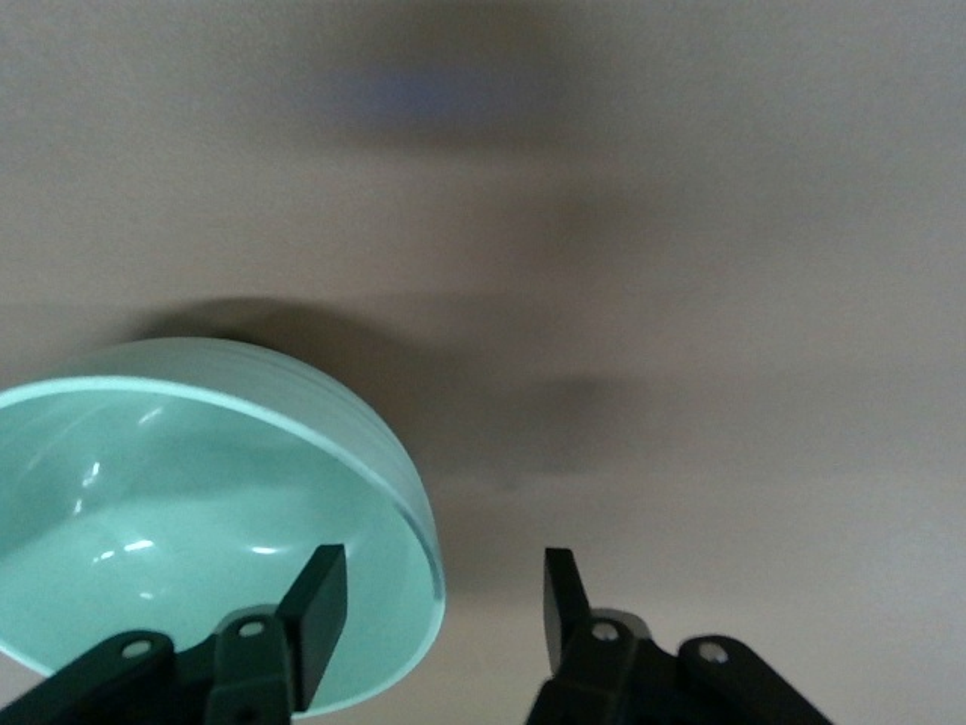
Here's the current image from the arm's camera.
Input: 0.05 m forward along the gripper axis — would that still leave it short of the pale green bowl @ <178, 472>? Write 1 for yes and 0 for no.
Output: 0
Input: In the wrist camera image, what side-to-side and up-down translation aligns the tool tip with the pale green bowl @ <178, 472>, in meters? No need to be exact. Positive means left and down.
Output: (0.09, -0.02)
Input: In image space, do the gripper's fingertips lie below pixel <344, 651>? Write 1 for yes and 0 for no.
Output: 0
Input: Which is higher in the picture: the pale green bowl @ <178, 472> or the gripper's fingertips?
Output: the pale green bowl @ <178, 472>
